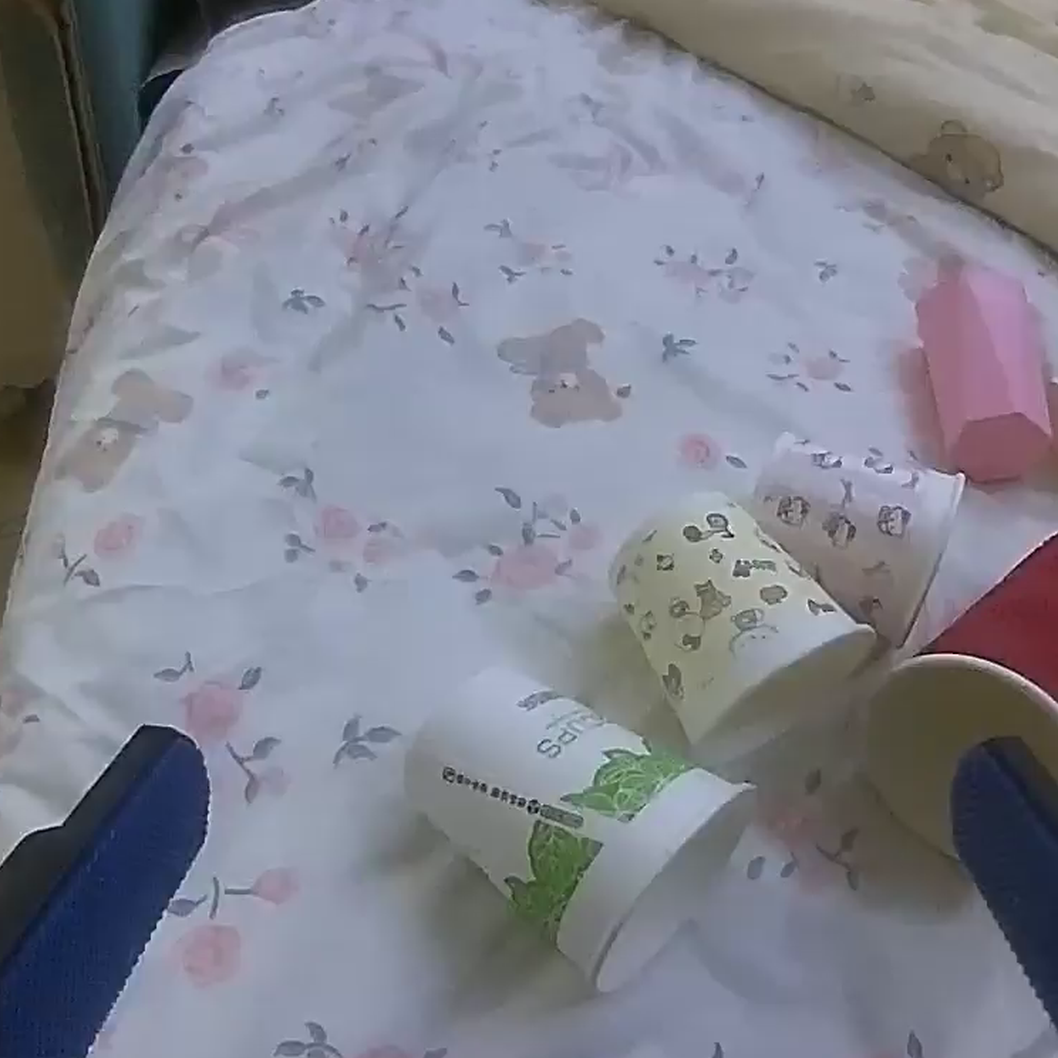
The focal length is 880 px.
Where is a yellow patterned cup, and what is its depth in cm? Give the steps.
Pixel: (737, 620)
Endpoints: (650, 665), (813, 576)
Span in the image = sqrt((813 - 650)**2 + (665 - 576)**2) = 186 px
True span ~ 5.8 cm
Depth = focal length * true span / span in the image = 880 * 5.8 / 186 = 27.4 cm
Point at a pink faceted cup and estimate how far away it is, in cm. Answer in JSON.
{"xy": [976, 386], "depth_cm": 38.0}
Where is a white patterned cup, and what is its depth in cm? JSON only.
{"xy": [856, 519], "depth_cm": 29.5}
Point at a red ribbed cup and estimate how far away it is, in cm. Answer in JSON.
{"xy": [1026, 663], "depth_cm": 23.2}
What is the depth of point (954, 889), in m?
0.259
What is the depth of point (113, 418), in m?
0.328
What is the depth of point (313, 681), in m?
0.283
